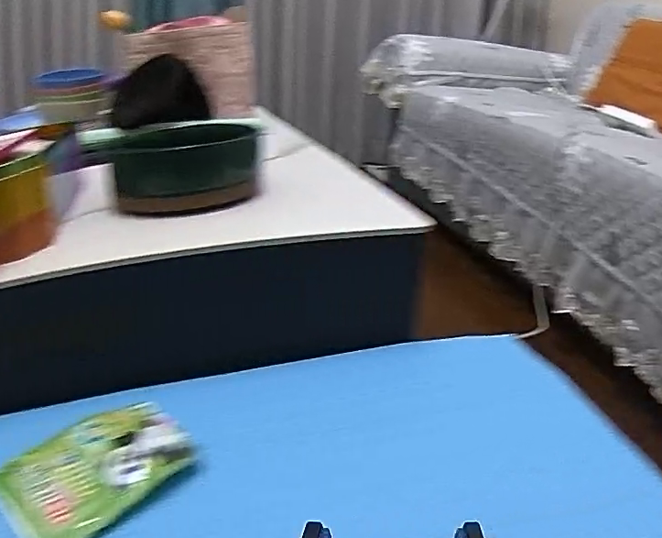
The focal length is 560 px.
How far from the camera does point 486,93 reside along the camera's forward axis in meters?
1.618

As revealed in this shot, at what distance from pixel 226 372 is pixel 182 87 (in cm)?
48.8

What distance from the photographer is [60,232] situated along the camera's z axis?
0.435m

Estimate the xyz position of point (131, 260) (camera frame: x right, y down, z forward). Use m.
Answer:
(-0.138, -0.010, 0.376)

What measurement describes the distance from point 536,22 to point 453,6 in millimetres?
375

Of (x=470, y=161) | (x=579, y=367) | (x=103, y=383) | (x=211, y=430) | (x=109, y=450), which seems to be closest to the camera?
(x=109, y=450)

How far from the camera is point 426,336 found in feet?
3.632

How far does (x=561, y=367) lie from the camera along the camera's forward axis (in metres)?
0.997

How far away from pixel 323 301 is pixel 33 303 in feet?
0.711

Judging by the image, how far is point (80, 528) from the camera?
268 mm

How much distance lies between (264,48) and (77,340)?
193.5 centimetres

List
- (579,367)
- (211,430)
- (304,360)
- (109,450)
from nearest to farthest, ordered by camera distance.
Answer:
(109,450) → (211,430) → (304,360) → (579,367)

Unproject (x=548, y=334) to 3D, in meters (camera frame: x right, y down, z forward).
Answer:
(0.445, 0.125, 1.097)

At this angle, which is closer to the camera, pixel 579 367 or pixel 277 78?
pixel 579 367

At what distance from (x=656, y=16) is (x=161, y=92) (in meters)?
1.580

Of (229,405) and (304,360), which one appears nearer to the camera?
(229,405)

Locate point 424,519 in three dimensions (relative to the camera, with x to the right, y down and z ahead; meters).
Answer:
(0.050, 0.136, 0.284)

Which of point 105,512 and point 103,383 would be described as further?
point 103,383

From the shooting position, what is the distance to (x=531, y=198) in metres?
1.122

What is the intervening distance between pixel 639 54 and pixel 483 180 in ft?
2.385

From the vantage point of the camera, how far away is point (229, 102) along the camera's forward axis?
2.946 feet

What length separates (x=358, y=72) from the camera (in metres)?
2.219

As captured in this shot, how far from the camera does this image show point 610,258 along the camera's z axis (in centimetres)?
90.1
